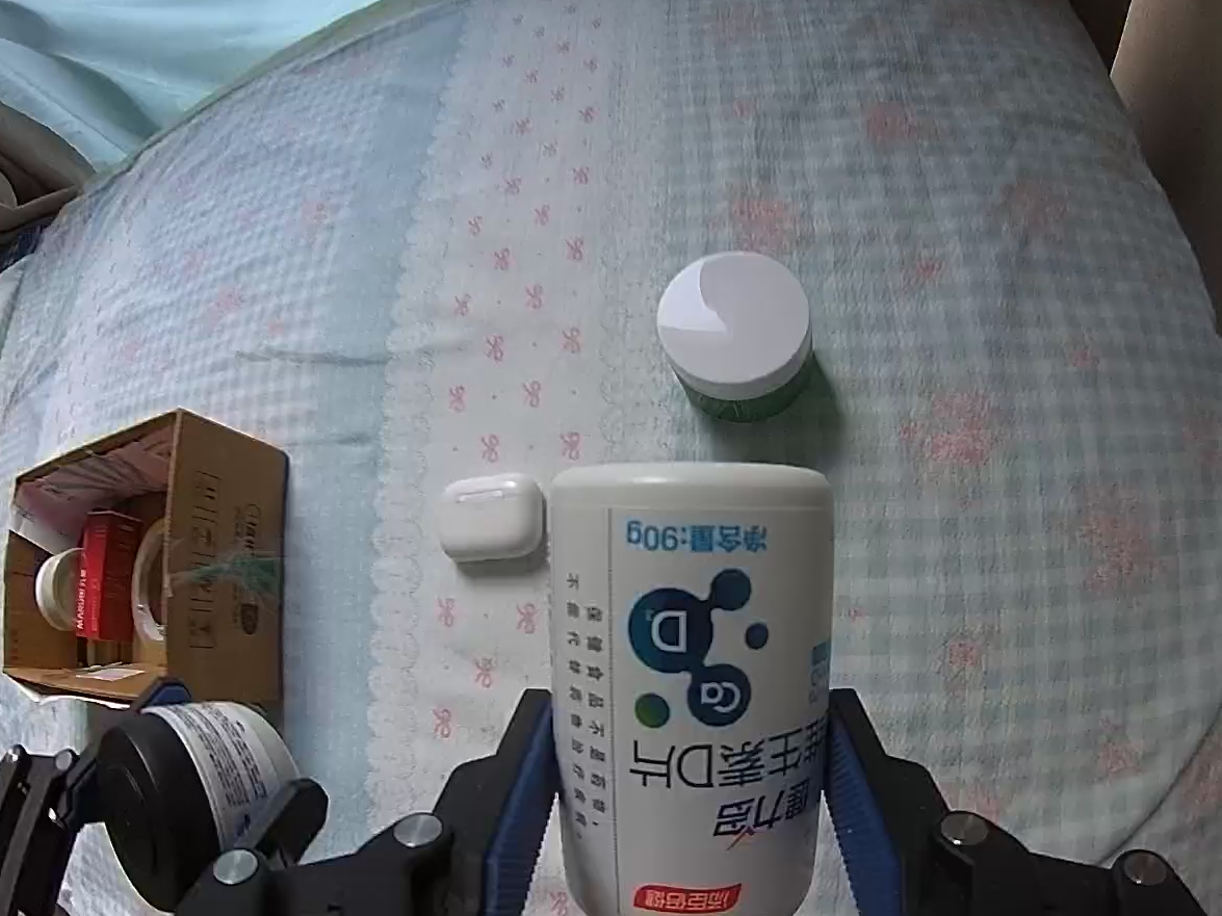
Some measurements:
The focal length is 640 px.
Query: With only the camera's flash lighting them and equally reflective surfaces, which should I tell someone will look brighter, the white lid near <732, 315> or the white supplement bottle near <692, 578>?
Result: the white supplement bottle
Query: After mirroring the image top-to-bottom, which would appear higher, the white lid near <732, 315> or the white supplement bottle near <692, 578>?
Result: the white supplement bottle
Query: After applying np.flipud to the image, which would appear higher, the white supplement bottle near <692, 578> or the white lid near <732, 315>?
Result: the white supplement bottle
